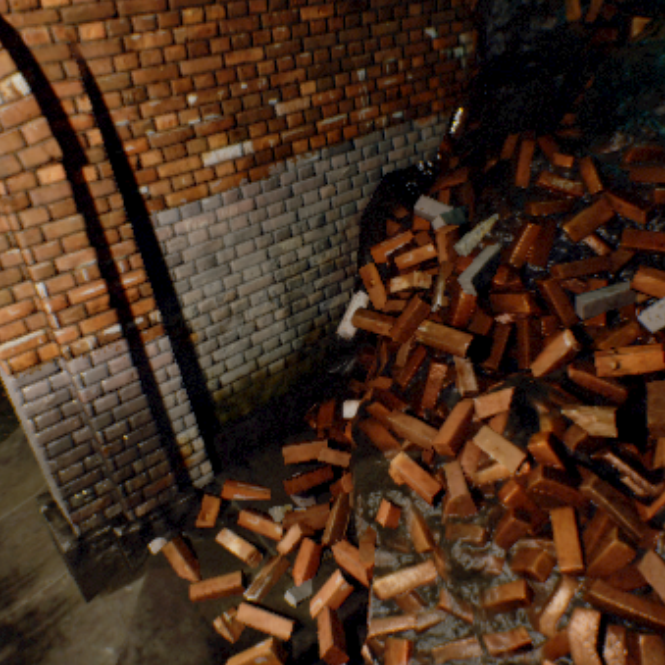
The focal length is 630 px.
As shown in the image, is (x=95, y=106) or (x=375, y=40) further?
(x=375, y=40)

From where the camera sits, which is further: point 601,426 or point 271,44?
point 271,44

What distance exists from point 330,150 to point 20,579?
371cm

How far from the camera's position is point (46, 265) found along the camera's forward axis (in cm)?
332

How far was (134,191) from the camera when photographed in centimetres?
378

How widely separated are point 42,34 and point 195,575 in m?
3.15

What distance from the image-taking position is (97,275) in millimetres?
3494

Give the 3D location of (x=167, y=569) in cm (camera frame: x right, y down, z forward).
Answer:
(-100, 143, 383)

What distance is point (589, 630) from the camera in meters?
2.52

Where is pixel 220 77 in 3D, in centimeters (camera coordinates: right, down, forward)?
(-72, -163, 393)

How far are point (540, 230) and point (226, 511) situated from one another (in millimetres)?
2647

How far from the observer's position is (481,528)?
3091 mm

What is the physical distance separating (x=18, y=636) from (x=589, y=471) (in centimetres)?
342

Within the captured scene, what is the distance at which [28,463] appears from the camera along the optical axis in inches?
224

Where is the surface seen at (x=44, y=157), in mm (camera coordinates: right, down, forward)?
(-1502, -912, 3194)

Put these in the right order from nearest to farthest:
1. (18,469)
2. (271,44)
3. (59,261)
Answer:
(59,261) < (271,44) < (18,469)

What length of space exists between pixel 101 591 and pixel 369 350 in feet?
8.00

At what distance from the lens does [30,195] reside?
3218mm

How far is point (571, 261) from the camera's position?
12.0 ft

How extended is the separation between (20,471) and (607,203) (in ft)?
17.2

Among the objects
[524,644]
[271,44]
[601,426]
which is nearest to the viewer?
[524,644]

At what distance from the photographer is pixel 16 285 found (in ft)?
11.2

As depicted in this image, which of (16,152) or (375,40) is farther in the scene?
(375,40)
